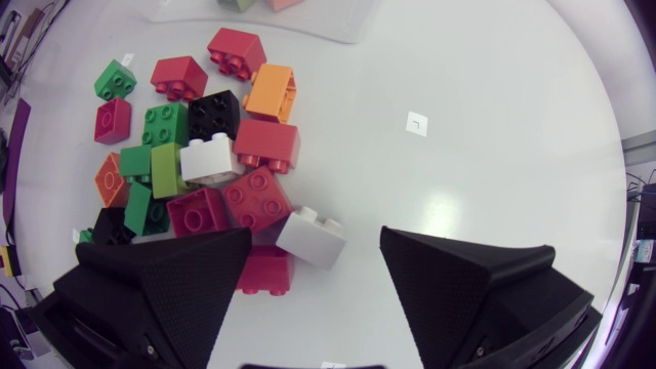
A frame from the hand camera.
From the viewpoint of this photo, the white brick @ (311, 238) is 0.113 m away.
As for the surface at (278, 249) and the surface at (355, 91), the farther away is the surface at (355, 91).
The difference in camera distance, the surface at (412, 22) minus the surface at (175, 150), is 0.045 m.
